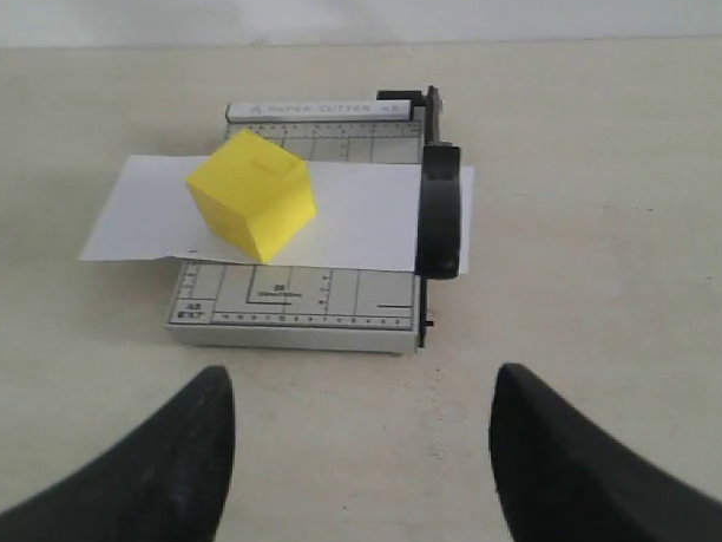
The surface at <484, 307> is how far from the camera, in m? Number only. 0.436
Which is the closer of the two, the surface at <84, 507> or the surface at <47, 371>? surface at <84, 507>
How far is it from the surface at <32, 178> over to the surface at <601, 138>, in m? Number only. 0.522
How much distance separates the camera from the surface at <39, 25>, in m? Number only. 0.623
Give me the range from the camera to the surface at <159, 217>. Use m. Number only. 0.462
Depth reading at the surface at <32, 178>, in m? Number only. 0.548
